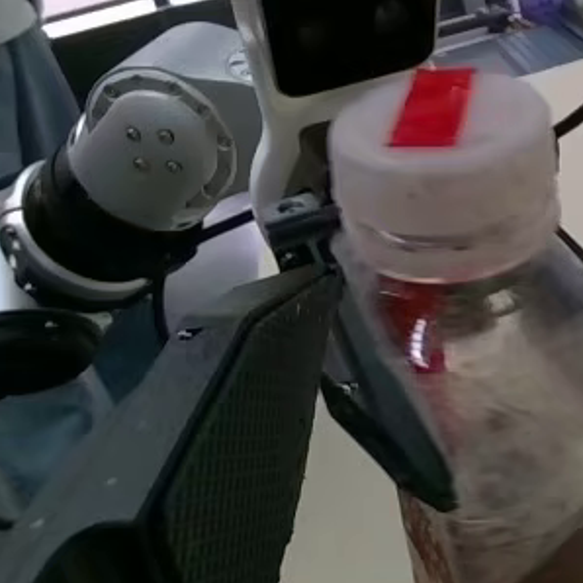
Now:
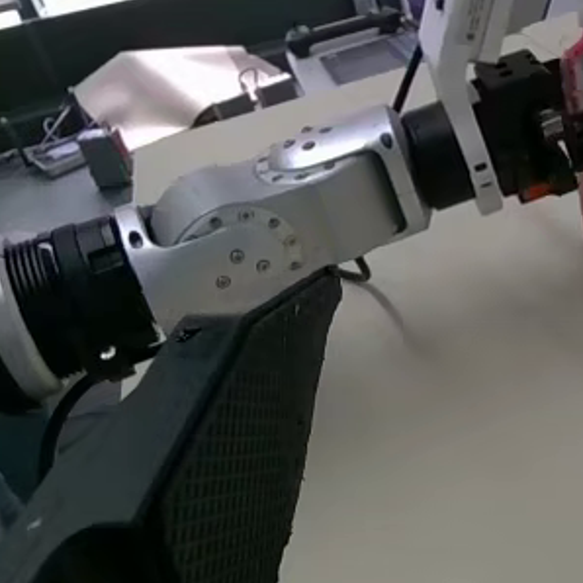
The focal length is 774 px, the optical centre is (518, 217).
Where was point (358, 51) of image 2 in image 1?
[467, 51]
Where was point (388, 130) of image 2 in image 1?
moved
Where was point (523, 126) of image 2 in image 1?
moved
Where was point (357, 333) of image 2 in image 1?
hidden
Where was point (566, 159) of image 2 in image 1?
moved
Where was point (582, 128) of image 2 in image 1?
moved
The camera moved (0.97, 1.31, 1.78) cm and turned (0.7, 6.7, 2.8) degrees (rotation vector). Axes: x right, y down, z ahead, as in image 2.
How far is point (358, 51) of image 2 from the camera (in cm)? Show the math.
In image 1: (467, 51)
Lens distortion: small
Corrected for the turn = (467, 51) rotated by (-0.7, -6.7, -2.8) degrees = (367, 63)
Disparity in y = 63 - 51 = 12 px
Pixels from centre = 63 - 217 = -154 px
Depth = (focal length * move down - pixels from centre * move ahead) / disparity = (774 * 1.31 - (-154) * 1.78) / 12 = (1013.94 - (-274.12)) / 12 = 1288.06 / 12 = 107.3 cm
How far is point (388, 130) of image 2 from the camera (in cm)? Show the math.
In image 1: it moved, so can't triangulate
Depth: about 32.3 cm
